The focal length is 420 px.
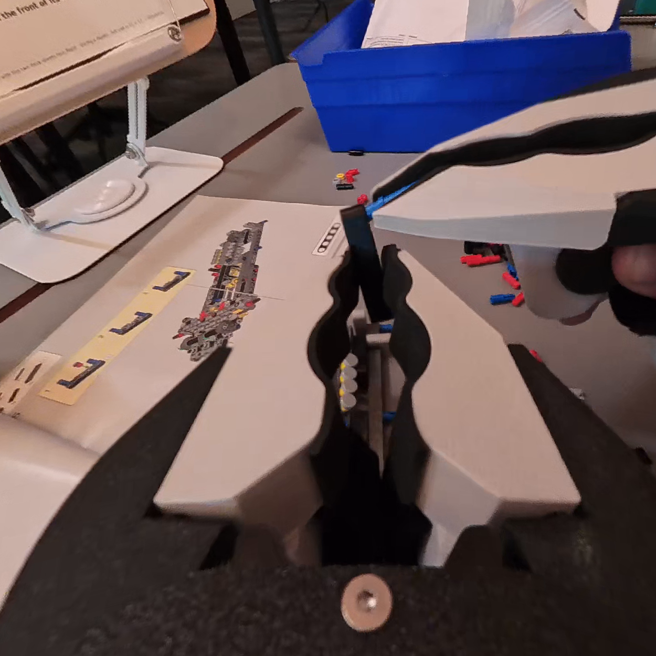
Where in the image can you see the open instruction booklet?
(252,328)

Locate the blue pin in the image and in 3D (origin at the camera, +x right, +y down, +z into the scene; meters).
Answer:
[385, 198], at (0.019, -0.040, 0.127)

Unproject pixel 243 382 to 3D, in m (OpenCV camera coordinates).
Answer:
(-0.016, 0.011, 0.090)

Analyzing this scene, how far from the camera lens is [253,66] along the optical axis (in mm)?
3011

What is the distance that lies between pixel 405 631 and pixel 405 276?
0.280ft

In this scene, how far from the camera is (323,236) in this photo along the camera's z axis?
358 millimetres

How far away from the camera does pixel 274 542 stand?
61mm

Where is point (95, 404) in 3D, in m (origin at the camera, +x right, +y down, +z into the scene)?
(-0.144, 0.047, 0.290)

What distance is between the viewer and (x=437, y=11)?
42.7cm

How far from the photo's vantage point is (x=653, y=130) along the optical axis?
11.1cm

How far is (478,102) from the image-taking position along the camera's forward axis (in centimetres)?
35.2

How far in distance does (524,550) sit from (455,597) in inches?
0.56

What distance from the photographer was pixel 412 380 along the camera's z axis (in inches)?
4.05

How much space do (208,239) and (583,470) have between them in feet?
1.226

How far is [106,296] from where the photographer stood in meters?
0.368

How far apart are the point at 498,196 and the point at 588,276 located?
4.2cm
